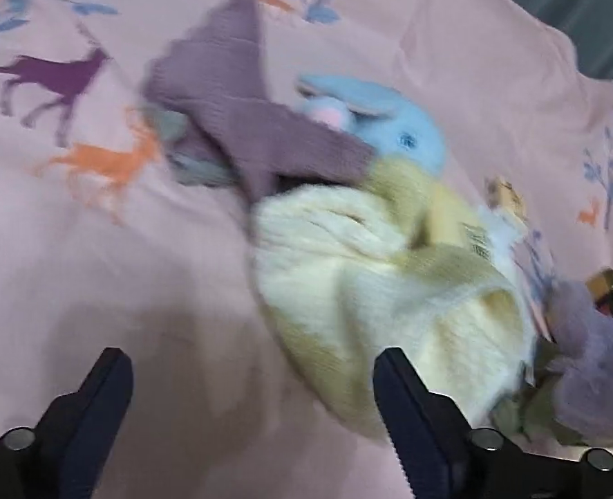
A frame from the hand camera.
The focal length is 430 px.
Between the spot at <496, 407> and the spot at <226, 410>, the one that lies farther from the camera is the spot at <496, 407>.
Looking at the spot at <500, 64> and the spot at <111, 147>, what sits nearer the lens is the spot at <111, 147>.
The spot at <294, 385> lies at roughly 20 cm from the camera.
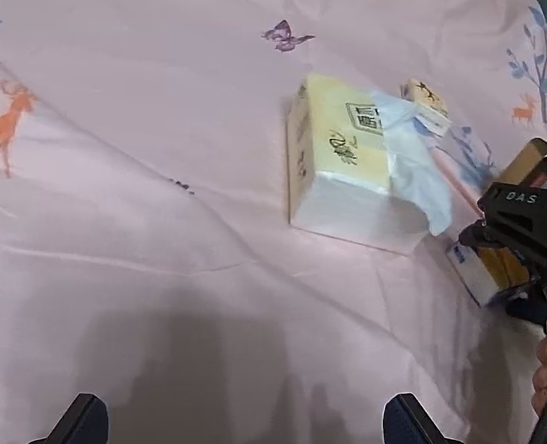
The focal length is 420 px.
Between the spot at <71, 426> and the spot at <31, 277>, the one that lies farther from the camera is the spot at <31, 277>.
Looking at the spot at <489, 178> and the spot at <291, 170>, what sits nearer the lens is the spot at <291, 170>.
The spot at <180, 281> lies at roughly 20 cm from the camera.
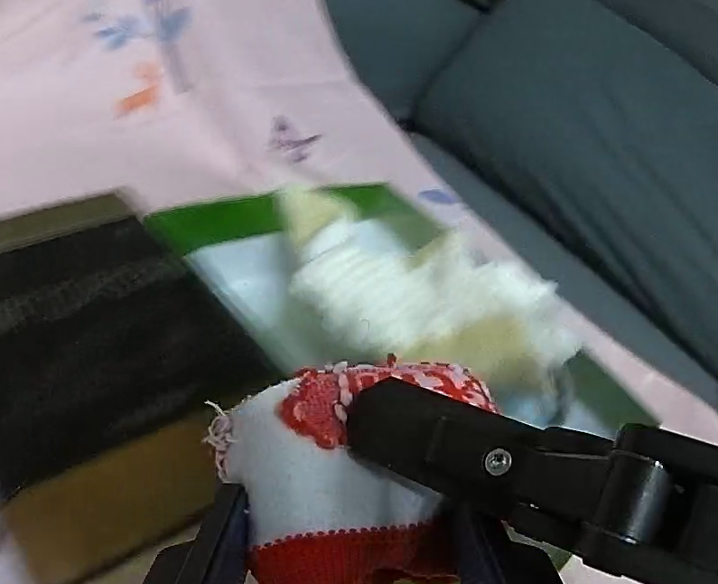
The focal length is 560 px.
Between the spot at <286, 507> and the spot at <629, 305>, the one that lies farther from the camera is the spot at <629, 305>.
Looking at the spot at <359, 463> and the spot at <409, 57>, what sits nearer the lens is the spot at <359, 463>.
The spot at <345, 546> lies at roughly 10 cm from the camera.
